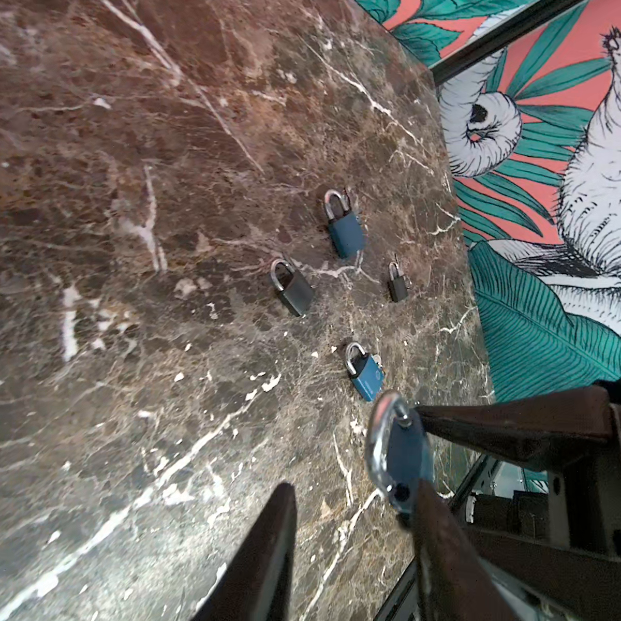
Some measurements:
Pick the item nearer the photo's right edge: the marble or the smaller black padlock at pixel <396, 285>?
the smaller black padlock

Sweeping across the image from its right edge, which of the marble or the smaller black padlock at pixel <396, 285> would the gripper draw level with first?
the smaller black padlock

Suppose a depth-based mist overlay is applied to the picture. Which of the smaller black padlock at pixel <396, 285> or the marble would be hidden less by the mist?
the marble

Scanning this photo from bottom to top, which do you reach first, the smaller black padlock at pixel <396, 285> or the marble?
the smaller black padlock

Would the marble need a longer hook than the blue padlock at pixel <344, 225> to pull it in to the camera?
no

